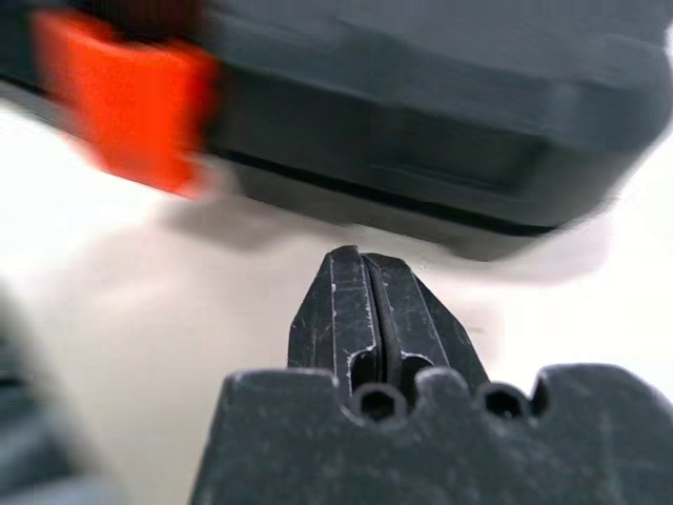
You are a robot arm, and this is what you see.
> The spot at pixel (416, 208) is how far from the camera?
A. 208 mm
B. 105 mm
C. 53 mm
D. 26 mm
B
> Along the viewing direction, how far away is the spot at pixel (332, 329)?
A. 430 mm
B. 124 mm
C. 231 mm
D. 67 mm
D
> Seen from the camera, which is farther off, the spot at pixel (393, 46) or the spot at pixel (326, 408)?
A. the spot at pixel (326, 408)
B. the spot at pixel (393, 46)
B
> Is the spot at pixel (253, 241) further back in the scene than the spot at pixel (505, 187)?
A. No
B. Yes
B
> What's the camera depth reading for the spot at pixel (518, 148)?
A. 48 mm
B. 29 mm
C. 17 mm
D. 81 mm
D
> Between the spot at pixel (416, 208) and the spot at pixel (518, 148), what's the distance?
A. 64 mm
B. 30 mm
B
